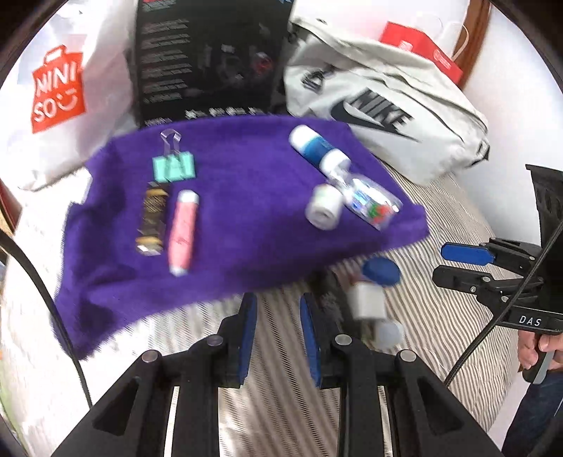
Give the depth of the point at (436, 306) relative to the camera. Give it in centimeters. 18.6 centimeters.
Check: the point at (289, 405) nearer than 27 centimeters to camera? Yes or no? Yes.
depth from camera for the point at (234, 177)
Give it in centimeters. 22.1 centimeters.
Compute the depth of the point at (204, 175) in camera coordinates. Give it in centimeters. 21.5 centimeters.
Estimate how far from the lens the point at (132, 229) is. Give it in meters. 0.164 meters.
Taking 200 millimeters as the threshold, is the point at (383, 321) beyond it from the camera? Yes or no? No.
